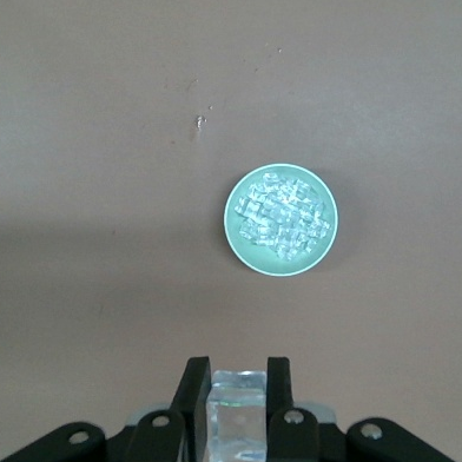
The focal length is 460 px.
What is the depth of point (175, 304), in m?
0.61
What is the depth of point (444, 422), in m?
0.62
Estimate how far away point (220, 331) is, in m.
0.61
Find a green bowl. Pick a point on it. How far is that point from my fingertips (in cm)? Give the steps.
Where the fingertips would meet: pixel (237, 382), depth: about 16.4 cm
Green bowl: pixel (261, 258), depth: about 57.1 cm
Ahead = object depth - fingertip depth = 57.1 - 16.4 = 40.7 cm
Right of the fingertips: about 0.2 cm
Down from the fingertips: about -0.7 cm
Distance = sqrt(ahead^2 + right^2 + down^2) = sqrt(40.7^2 + 0.2^2 + (-0.7)^2) = 40.7 cm
